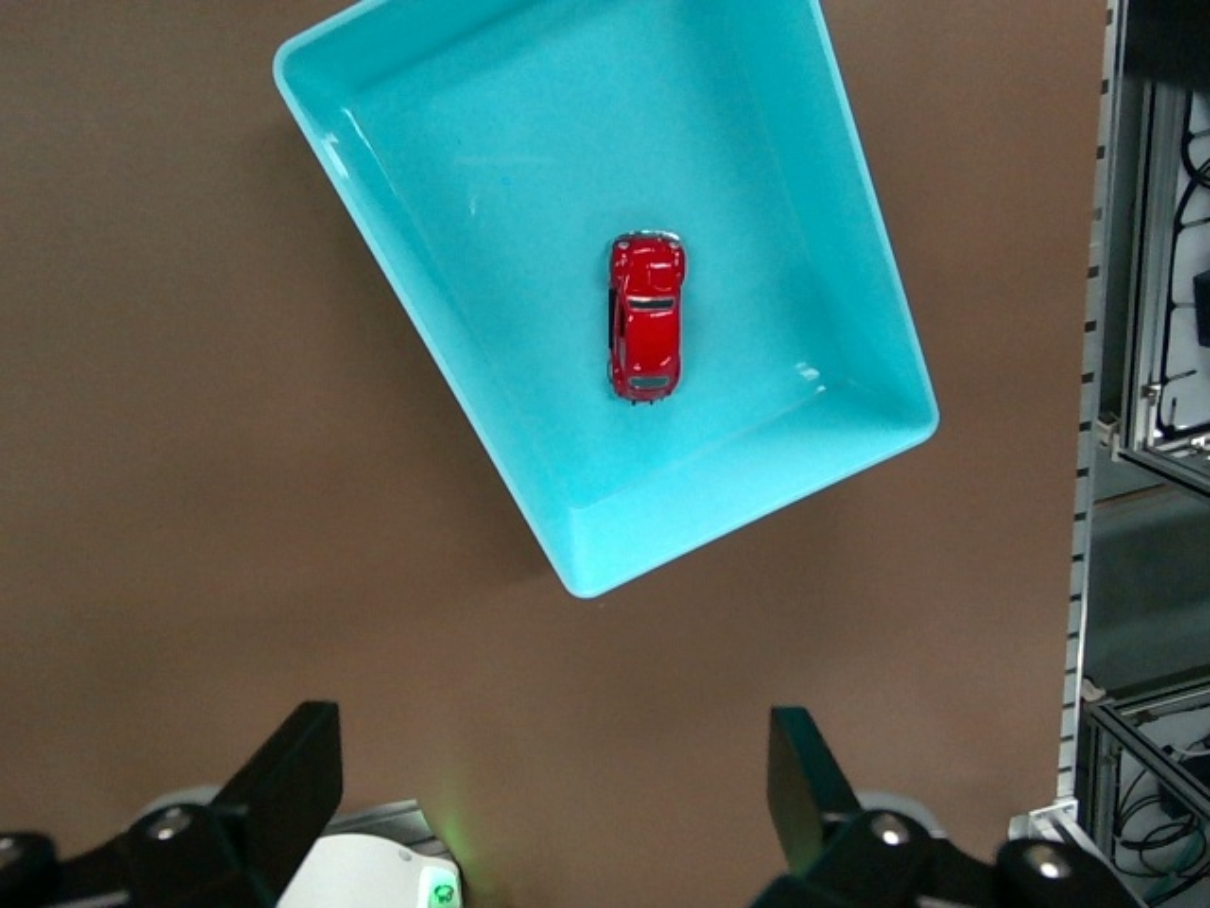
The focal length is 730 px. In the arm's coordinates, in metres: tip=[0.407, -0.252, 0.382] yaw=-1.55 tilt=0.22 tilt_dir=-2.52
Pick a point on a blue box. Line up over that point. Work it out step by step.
Blue box: pixel (494, 137)
Going straight down, the gripper lands at: (523, 399)
Gap right in the picture ≈ -0.011 m
Gap up in the picture ≈ 0.160 m
Picture right, in the arm's axes = (cos(yaw), sin(yaw)) = (cos(-1.55), sin(-1.55)) = (0.021, -1.000)
Picture up, in the arm's axes = (-sin(yaw), cos(yaw)) = (1.000, 0.021)
Move = gap right × picture right + gap up × picture up = -0.011 × (0.021, -1.000) + 0.160 × (1.000, 0.021) = (0.160, 0.014) m
Goal = tip + move = (0.407, -0.252) + (0.160, 0.014) = (0.567, -0.238) m
Distance to move = √(0.160² + 0.014²) = 0.161 m
Lined up to begin with (within 0.02 m)? 0.161 ≥ 0.02, so no
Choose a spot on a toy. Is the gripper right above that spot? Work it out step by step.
Toy: pixel (649, 256)
Going straight down, the gripper lands at: (523, 399)
Gap right in the picture ≈ 0.075 m
Gap up in the picture ≈ 0.091 m
Picture right, in the arm's axes = (cos(yaw), sin(yaw)) = (cos(-1.55), sin(-1.55)) = (0.021, -1.000)
Picture up, in the arm's axes = (-sin(yaw), cos(yaw)) = (1.000, 0.021)
Move = gap right × picture right + gap up × picture up = 0.075 × (0.021, -1.000) + 0.091 × (1.000, 0.021) = (0.093, -0.073) m
Goal = tip + move = (0.407, -0.252) + (0.093, -0.073) = (0.500, -0.325) m
Distance to move = √(0.093² + (-0.073)²) = 0.118 m
Lined up (within 0.02 m)? 0.118 ≥ 0.02, so no
